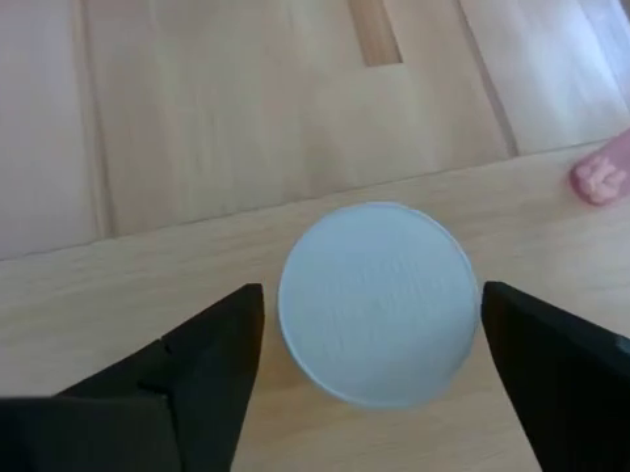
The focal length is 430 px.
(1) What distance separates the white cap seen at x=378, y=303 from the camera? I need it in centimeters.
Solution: 10.2 cm.
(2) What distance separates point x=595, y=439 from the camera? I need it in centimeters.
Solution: 6.6 cm.
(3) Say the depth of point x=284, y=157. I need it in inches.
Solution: 8.6 in.
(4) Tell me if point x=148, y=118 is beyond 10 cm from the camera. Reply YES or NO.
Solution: YES.
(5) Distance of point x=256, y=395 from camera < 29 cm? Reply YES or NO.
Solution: YES.
